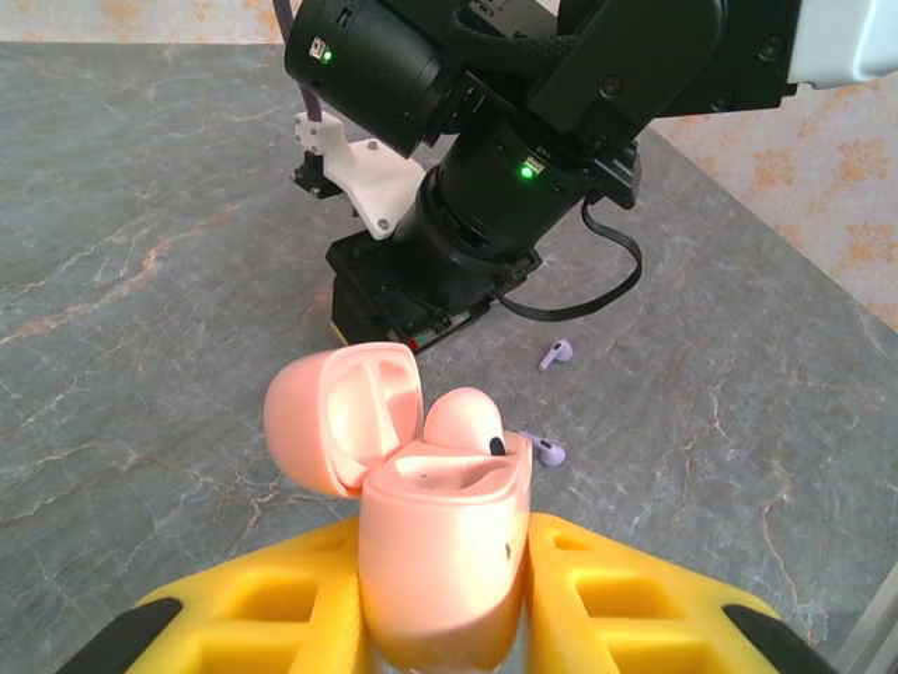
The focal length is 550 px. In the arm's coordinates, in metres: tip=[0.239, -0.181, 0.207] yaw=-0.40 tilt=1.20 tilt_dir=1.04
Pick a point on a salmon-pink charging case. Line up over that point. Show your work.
Salmon-pink charging case: at (446, 589)
Going straight down, the gripper lands at: (449, 542)
Error right in the image ≈ -0.009 m
Error up in the image ≈ -0.016 m
Image right, in the arm's axes = (cos(yaw), sin(yaw)) = (cos(-0.40), sin(-0.40)) = (0.921, -0.389)
Image up, in the arm's axes = (-sin(yaw), cos(yaw)) = (0.389, 0.921)
Move = error right * image right + error up * image up = -0.009 * (0.921, -0.389) + (-0.016) * (0.389, 0.921) = (-0.015, -0.011) m
Goal = tip + move = (0.239, -0.181) + (-0.015, -0.011) = (0.224, -0.192) m
Length of the move = sqrt((-0.015)^2 + (-0.011)^2) = 0.019 m
Already lined up (within 0.02 m)? 0.019 < 0.02, so yes
